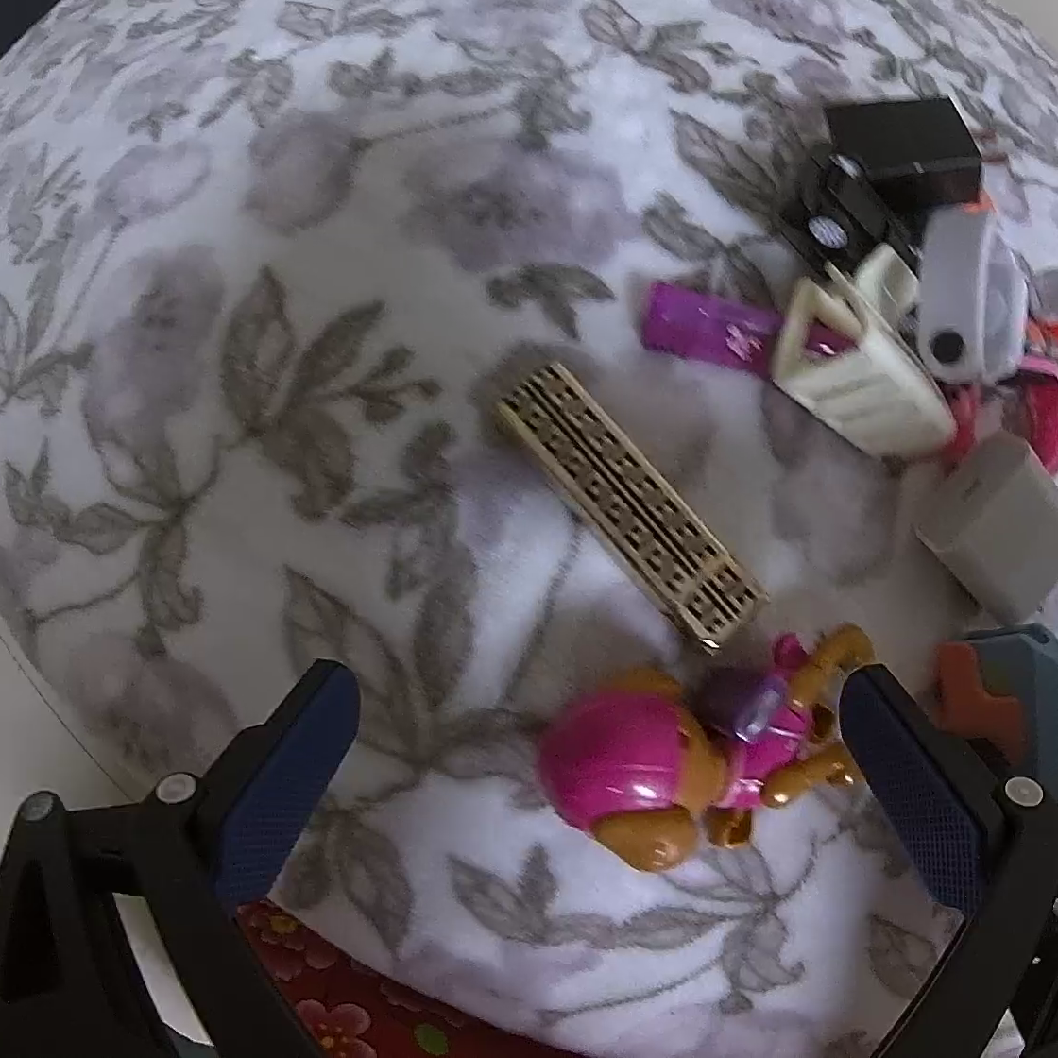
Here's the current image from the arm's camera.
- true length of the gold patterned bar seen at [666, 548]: 0.08 meters
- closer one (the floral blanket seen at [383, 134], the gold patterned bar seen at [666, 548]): the gold patterned bar
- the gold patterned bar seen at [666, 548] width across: 0.02 meters
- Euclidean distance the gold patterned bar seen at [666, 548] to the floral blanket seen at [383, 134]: 0.17 meters
